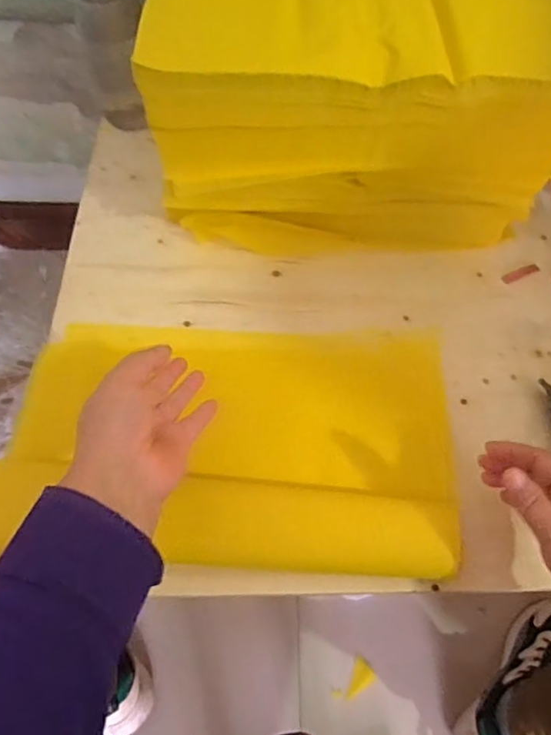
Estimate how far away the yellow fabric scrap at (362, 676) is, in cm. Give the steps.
Edges: (361, 658), (349, 700)
Actual span ≈ 6.0 cm
Span in the image = √((361 - 349)² + (700 - 658)²) = 44 px
Focal length ≈ 550 px
Distance from the camera = focal length × actual span / span in the image = 550 × 6.0 / 44 = 75.0 cm
